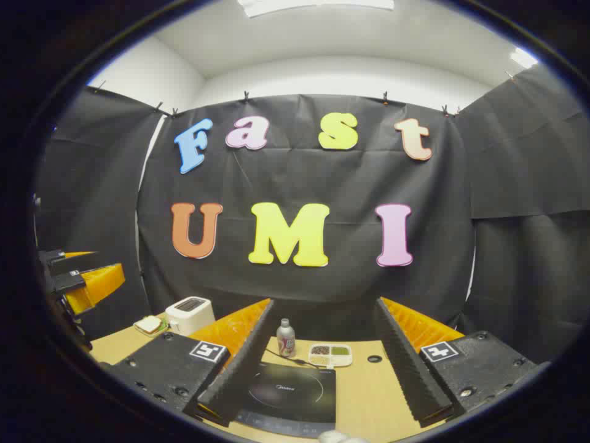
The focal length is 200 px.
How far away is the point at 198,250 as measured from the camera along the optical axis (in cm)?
90.2

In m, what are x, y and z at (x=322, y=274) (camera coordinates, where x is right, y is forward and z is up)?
(0.112, 0.806, -0.255)

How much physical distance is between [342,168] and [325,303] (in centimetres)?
69.0

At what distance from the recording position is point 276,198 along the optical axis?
2.989 feet

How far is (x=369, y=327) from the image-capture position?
28.63 inches

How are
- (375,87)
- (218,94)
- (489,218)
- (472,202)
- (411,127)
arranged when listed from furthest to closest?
1. (218,94)
2. (375,87)
3. (411,127)
4. (472,202)
5. (489,218)

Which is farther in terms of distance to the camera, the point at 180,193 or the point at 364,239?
the point at 180,193

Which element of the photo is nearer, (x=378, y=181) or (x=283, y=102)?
(x=378, y=181)

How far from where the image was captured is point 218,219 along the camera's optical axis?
0.919m

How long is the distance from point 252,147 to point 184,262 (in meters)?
0.767

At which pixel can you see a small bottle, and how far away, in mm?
(285,338), 551 mm

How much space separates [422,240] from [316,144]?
0.722 metres

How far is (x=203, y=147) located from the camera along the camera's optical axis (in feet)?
3.322

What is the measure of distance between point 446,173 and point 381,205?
0.422 metres

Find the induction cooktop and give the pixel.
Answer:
[287, 394]

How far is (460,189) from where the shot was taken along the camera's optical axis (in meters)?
0.711

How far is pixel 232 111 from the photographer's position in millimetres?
1030

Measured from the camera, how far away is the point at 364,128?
879 mm

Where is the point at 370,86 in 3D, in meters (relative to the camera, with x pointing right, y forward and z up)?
(0.457, 0.954, 1.035)
